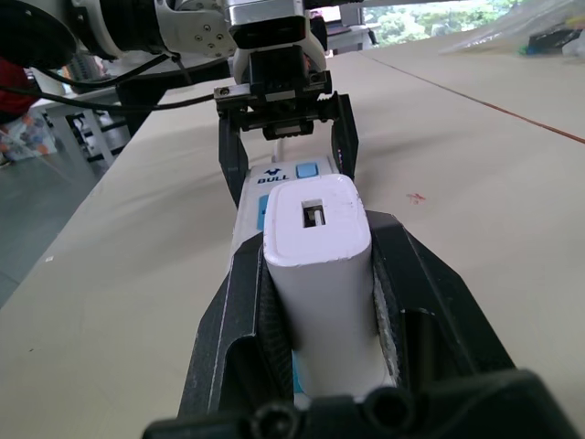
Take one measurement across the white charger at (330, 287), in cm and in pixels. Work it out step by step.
Real span ≈ 2.0 cm
Opposite edges: (278, 294), (373, 282)
Span in the image = sqrt((373 - 278)^2 + (294 - 282)^2) = 96 px
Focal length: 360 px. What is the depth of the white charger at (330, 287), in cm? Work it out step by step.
Depth = focal length * real span / span in the image = 360 * 2.0 / 96 = 7.5 cm
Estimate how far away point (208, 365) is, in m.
0.061
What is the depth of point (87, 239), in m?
0.246
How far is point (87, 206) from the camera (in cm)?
28.9
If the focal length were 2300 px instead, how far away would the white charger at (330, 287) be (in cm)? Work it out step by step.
Depth = focal length * real span / span in the image = 2300 * 2.0 / 96 = 47.9 cm
